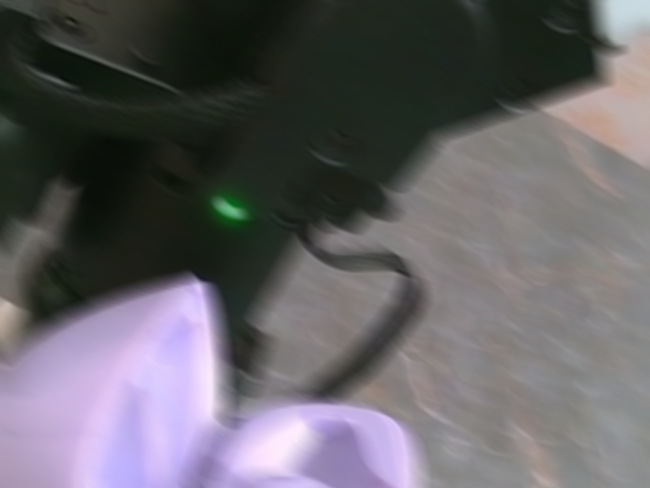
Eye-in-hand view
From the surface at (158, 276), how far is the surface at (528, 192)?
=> 43.4 centimeters
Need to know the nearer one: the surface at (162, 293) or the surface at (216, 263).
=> The surface at (162, 293)
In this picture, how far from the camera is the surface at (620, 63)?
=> 68.2 centimeters
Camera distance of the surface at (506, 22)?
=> 14.9 centimeters
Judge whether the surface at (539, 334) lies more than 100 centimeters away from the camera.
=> No
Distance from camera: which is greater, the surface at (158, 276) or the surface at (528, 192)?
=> The surface at (528, 192)
